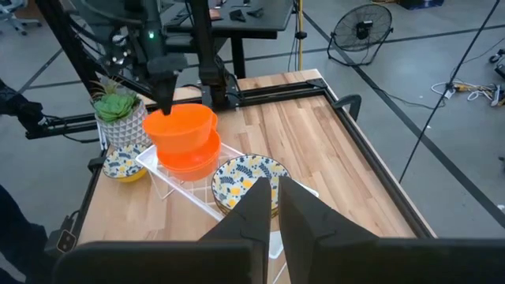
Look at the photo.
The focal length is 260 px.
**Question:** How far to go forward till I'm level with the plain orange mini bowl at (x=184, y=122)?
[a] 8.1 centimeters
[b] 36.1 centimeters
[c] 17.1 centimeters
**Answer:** [b]

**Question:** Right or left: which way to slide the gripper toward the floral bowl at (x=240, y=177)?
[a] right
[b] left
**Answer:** [b]

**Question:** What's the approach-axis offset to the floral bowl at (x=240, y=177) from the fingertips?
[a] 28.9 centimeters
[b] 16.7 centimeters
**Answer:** [a]

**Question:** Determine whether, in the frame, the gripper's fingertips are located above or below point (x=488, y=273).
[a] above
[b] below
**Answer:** [a]

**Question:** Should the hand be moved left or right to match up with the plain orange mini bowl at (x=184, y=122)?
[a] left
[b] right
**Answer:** [a]

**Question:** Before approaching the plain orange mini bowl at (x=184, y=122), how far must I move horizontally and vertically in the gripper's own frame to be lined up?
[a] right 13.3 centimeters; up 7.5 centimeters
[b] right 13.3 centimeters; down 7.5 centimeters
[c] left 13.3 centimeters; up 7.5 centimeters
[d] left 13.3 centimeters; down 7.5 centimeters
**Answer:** [d]

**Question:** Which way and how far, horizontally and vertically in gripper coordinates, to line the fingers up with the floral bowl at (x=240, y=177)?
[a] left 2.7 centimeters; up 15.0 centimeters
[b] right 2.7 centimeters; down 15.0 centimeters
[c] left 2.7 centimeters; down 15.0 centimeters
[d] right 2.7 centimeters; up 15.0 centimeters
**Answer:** [c]

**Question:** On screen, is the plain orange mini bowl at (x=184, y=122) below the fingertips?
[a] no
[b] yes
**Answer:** [a]

